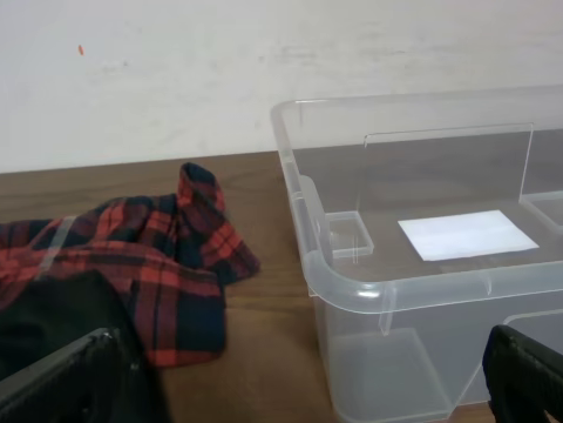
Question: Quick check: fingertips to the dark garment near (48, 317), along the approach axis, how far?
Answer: Approx. 119 millimeters

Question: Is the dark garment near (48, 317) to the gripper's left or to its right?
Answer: Left

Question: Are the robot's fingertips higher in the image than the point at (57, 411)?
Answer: Yes

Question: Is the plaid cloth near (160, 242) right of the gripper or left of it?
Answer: Left

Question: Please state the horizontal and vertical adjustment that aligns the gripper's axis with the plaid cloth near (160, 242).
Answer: 119 millimeters left; 99 millimeters down

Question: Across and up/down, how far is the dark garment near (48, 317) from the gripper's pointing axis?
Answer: 160 millimeters left; 97 millimeters down

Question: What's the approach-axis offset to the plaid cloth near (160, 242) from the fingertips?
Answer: Approx. 218 millimeters

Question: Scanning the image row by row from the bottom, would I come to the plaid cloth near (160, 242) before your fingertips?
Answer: No

